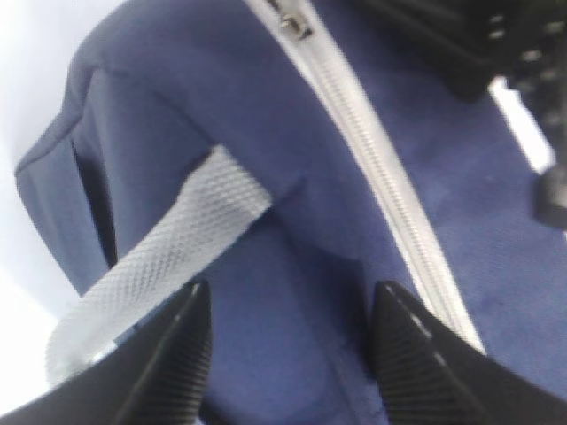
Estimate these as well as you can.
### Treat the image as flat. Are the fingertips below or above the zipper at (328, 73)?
below

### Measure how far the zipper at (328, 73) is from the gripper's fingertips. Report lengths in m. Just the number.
0.067

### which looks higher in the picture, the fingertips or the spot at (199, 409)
the fingertips

